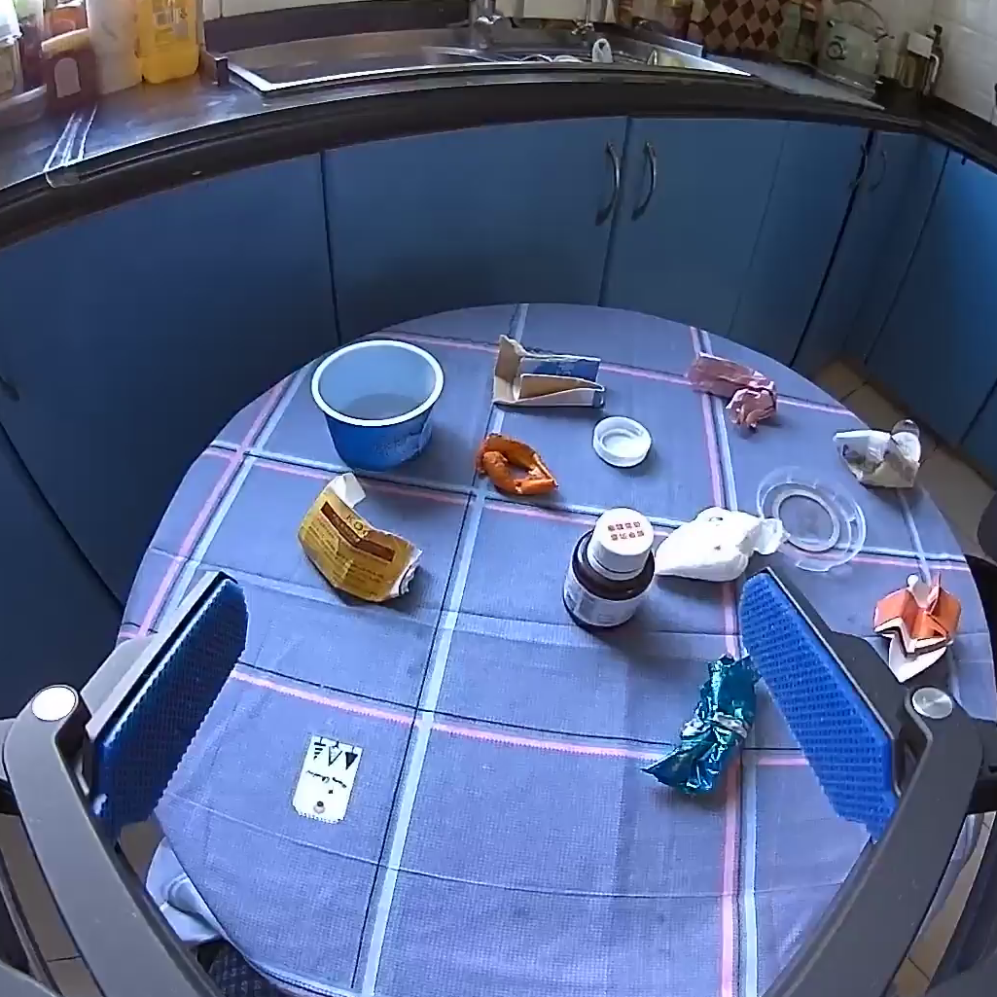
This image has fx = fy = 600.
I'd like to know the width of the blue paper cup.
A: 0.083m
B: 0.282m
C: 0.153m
A
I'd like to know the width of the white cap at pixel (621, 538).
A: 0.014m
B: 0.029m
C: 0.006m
B
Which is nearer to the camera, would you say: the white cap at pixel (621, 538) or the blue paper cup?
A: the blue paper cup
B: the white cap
B
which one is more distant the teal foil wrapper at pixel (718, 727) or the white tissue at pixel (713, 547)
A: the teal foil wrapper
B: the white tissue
B
